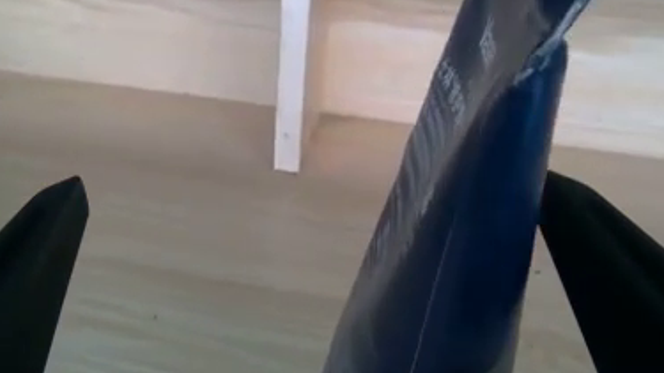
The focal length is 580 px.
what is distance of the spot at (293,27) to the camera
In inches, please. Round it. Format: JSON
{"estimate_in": 15}
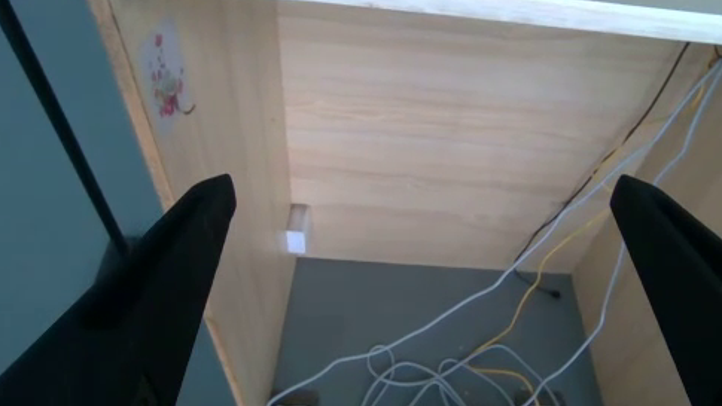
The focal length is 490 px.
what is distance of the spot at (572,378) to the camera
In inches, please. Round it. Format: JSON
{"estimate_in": 46}
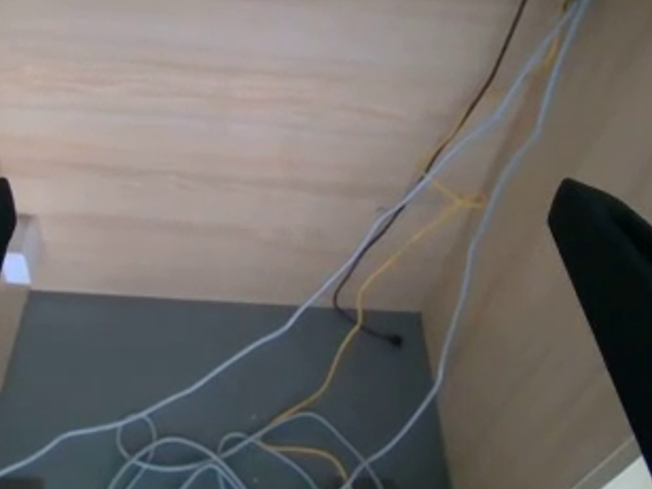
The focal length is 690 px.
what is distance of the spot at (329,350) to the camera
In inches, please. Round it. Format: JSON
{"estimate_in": 53}
